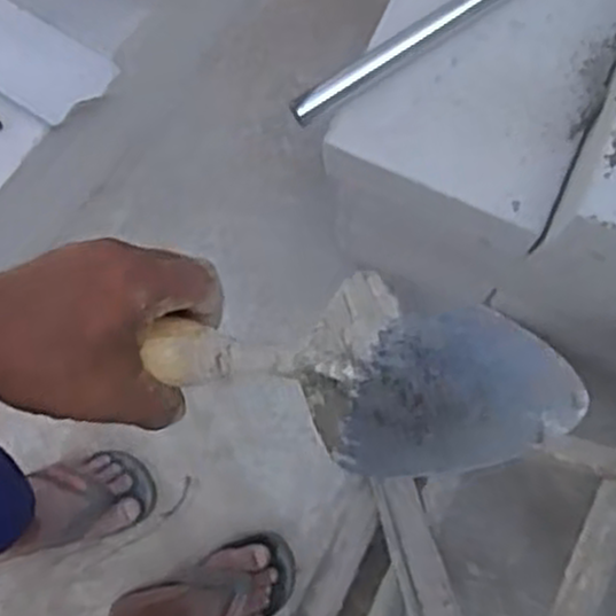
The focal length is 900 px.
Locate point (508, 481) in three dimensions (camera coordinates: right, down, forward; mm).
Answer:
(237, 200, 1109)

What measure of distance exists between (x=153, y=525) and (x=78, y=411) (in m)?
0.802

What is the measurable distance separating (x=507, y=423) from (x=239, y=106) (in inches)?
37.75

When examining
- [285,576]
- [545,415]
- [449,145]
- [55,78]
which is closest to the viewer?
[545,415]

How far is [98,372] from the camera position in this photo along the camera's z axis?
1.306 feet

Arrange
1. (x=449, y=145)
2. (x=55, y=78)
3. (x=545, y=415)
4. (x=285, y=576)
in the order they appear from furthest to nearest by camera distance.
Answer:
(x=285, y=576), (x=55, y=78), (x=449, y=145), (x=545, y=415)

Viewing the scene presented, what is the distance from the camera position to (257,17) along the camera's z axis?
1277 millimetres

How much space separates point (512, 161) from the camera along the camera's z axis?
744 millimetres

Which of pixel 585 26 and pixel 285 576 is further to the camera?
pixel 285 576

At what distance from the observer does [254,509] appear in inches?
46.49

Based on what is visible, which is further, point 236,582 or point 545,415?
point 236,582

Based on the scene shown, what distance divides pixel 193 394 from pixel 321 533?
0.769 ft

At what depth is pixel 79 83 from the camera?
100.9 cm

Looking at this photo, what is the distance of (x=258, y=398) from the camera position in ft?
3.877

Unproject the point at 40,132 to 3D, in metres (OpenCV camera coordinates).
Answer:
(-0.307, -0.201, 1.020)

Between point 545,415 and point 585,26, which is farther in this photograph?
point 585,26

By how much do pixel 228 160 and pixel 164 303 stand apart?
0.860 m

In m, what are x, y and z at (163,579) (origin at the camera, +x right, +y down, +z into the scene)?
(-0.174, 0.322, 1.155)

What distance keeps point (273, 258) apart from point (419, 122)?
46.4cm

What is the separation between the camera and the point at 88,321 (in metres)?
0.391

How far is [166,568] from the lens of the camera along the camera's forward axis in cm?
116.7

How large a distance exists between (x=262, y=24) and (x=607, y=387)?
2.239ft

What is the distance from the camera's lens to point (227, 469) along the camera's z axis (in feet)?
3.893
